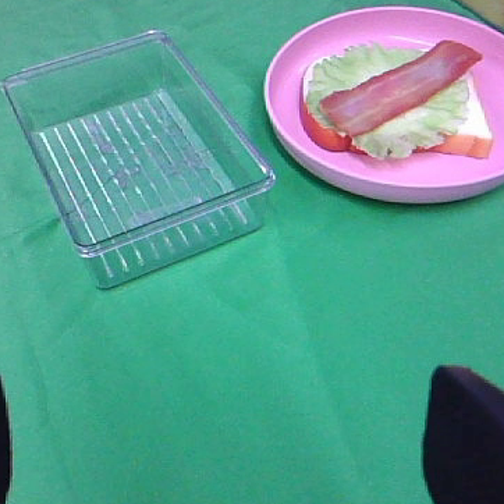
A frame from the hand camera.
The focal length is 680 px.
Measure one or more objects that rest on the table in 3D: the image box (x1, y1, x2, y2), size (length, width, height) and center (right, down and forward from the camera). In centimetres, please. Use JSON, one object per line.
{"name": "clear plastic container", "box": [1, 31, 274, 288], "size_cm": [19.1, 13.3, 5.2], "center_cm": [-8.4, -7.3, 48.4]}

